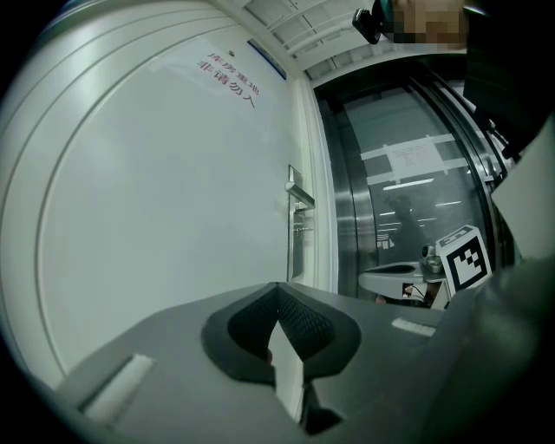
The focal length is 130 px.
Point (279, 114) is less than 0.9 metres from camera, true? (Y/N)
Y.
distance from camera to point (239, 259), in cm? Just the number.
21.8
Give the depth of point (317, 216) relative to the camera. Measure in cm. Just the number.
41.4
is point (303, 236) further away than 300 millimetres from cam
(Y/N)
Y.
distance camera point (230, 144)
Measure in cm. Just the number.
22.5
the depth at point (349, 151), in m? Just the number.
0.760
